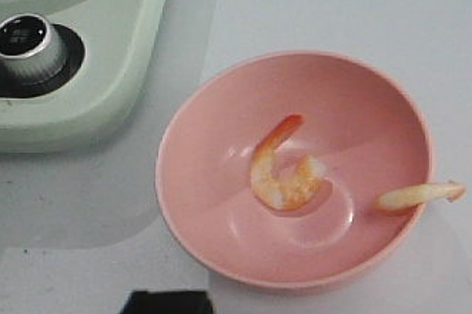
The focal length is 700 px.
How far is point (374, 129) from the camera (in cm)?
38.6
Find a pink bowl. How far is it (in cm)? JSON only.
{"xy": [364, 127], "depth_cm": 39.0}
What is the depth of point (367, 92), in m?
0.378
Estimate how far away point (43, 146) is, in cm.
37.7
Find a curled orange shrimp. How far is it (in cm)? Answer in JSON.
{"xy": [291, 191], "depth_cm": 38.7}
